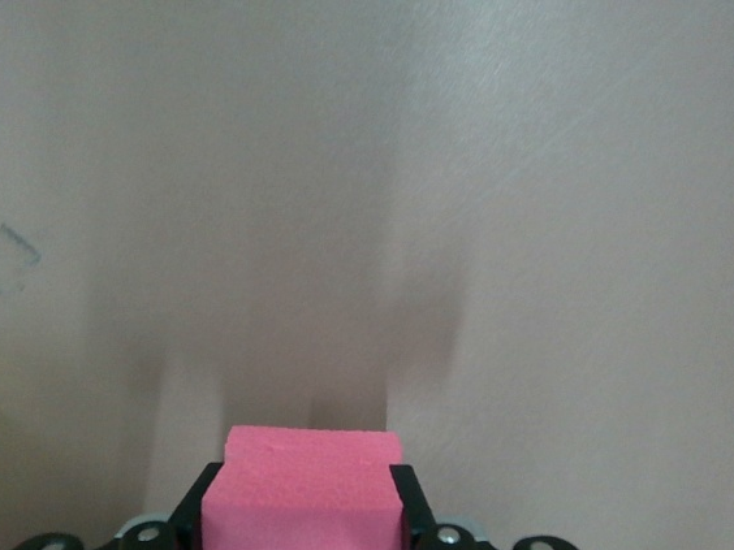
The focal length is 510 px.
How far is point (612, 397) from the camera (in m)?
0.197
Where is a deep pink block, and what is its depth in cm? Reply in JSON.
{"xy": [301, 510], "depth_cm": 12.7}
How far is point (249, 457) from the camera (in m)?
0.153
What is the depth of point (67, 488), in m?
0.203
